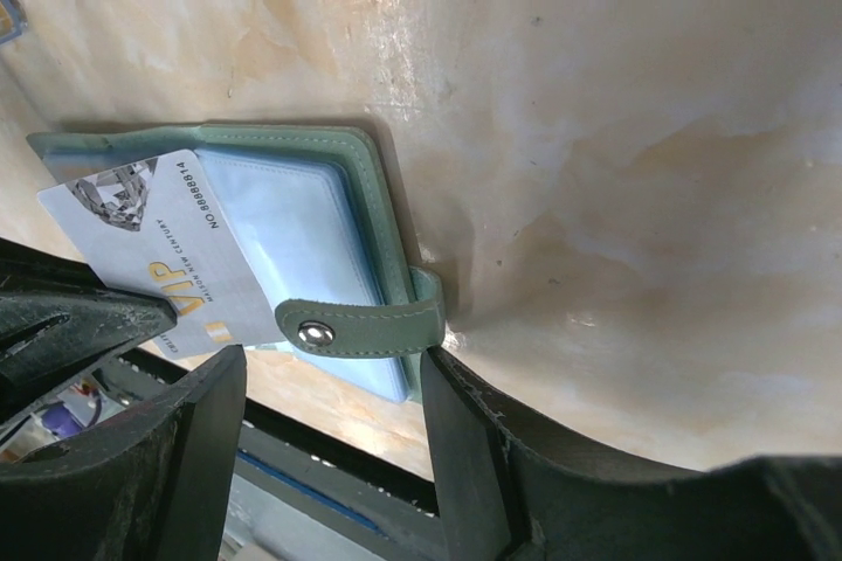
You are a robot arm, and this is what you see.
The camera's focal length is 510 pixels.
**Question:** If this photo were mirrored by mistake, on which side of the snap strap at (364, 329) would the credit card at (157, 247) appear, left or right?
**Answer:** Right.

**Question:** Would it be a mistake to describe the snap strap at (364, 329) as being to the right of the credit card at (157, 247) in this photo?
**Answer:** No.

